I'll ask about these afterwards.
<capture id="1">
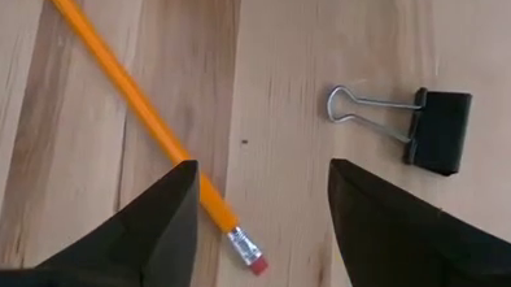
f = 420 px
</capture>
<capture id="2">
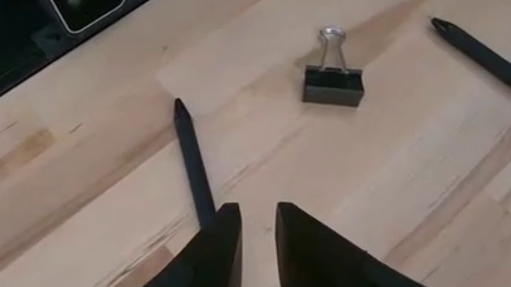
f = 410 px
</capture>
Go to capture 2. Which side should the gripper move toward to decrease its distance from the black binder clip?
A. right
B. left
A
